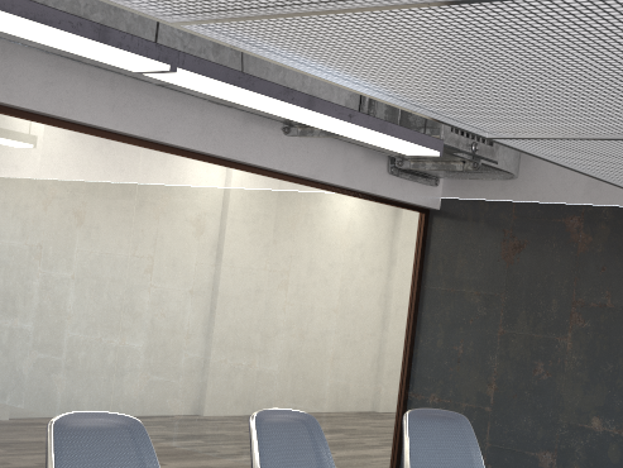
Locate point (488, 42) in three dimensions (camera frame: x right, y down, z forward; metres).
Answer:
(0.44, -0.48, 2.80)

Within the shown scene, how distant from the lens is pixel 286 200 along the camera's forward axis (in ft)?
26.1

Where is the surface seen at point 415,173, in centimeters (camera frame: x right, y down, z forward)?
(82, -47, 886)

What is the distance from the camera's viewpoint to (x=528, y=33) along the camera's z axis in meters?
2.67

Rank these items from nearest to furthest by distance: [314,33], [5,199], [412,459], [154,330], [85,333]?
1. [314,33]
2. [412,459]
3. [5,199]
4. [85,333]
5. [154,330]

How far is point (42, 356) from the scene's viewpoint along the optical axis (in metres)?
6.40

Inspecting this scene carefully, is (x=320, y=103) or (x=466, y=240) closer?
(x=320, y=103)

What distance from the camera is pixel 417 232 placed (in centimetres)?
924

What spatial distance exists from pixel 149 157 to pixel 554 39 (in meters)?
4.53

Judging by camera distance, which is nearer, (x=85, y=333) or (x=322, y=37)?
(x=322, y=37)

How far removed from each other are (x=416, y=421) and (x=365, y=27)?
266 centimetres

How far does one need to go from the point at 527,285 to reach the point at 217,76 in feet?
15.0

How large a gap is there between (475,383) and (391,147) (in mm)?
3458

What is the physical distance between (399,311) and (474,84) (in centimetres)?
588

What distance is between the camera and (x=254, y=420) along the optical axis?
4.26 meters

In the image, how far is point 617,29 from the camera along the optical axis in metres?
2.53

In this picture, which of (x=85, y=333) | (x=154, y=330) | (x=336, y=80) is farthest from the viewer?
(x=154, y=330)

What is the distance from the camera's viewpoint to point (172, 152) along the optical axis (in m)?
7.04

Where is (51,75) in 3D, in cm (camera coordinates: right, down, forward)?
(-141, -86, 620)

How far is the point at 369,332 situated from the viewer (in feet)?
28.9

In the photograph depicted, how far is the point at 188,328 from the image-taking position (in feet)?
23.9

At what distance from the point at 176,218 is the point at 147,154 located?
464 millimetres

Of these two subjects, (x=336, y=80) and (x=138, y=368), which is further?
(x=138, y=368)
